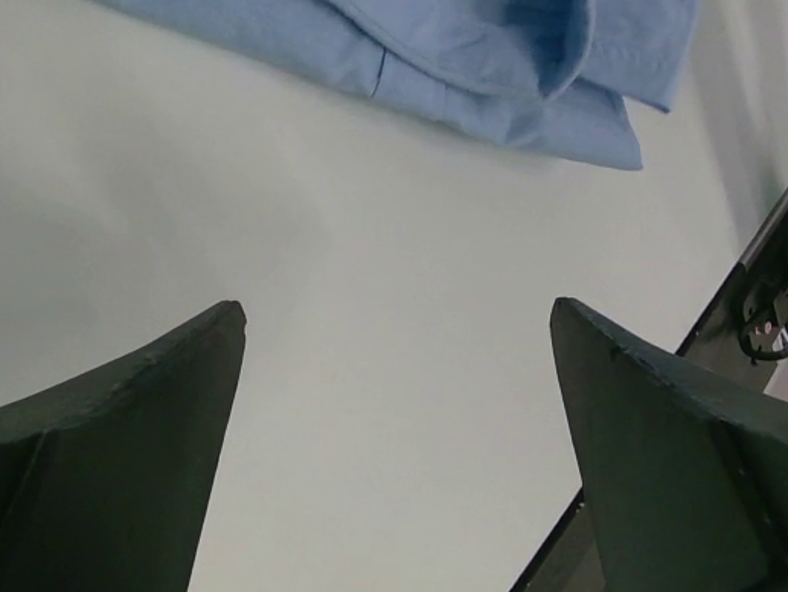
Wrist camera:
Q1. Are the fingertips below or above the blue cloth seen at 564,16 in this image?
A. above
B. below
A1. B.

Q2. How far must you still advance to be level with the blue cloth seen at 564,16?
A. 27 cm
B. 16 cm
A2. B.

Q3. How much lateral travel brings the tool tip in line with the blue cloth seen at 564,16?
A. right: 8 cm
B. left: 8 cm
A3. A.

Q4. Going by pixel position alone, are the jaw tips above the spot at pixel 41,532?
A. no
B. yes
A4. B.

